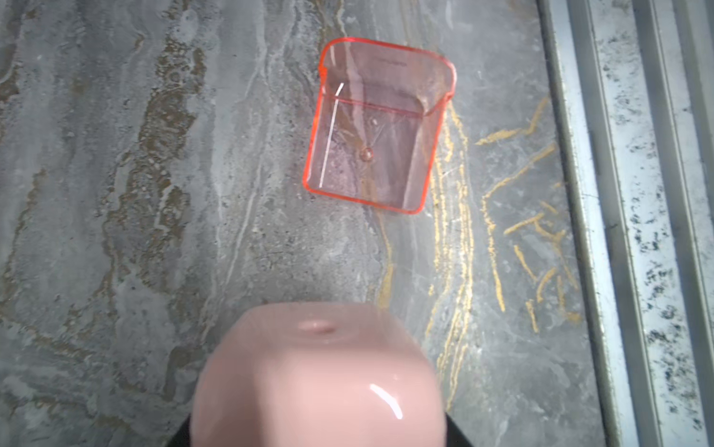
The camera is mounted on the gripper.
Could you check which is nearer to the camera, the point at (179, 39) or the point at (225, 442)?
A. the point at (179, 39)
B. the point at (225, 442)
B
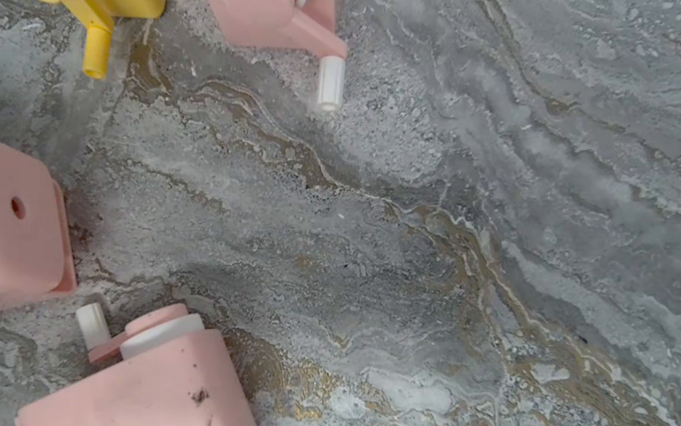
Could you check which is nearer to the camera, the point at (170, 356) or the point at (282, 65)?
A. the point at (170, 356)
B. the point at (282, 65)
A
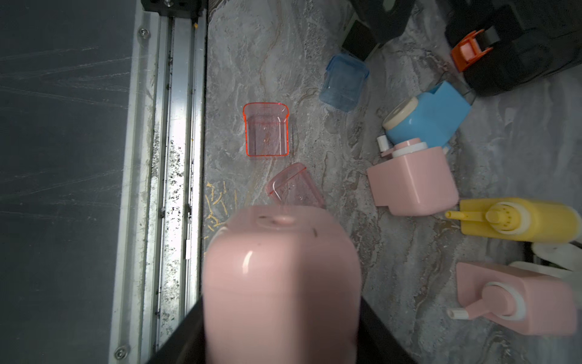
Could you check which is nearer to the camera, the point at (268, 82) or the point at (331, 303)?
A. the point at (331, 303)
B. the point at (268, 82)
A
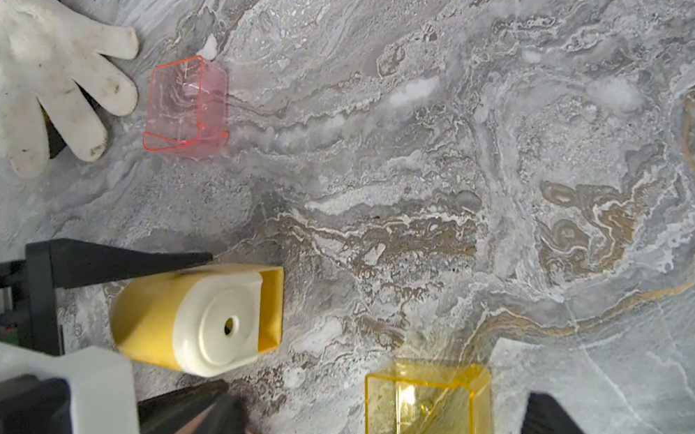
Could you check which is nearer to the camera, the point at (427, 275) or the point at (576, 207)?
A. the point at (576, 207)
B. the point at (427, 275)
A
